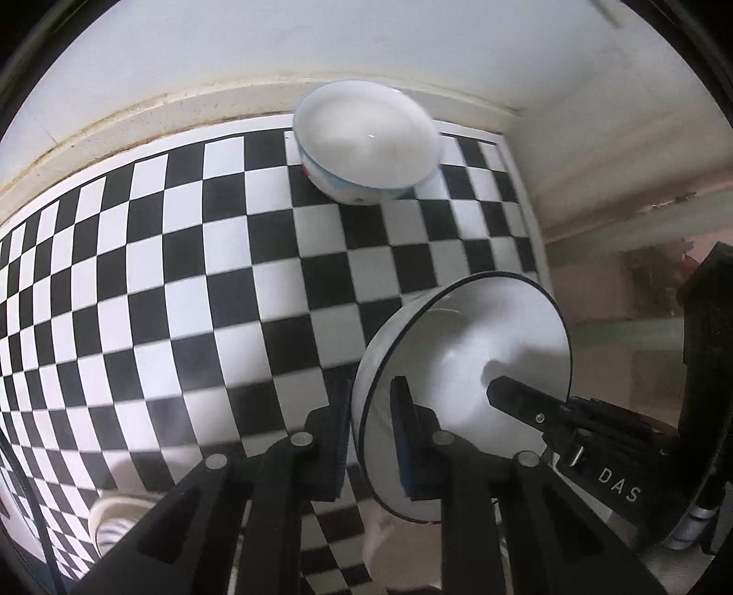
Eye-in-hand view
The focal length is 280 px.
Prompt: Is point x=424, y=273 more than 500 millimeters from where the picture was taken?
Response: no

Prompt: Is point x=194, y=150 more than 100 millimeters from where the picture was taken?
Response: yes

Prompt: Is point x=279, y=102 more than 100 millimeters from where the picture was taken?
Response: yes

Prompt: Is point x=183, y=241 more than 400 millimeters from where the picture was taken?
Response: no

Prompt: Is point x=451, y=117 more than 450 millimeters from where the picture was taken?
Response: no

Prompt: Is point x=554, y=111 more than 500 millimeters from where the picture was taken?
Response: no

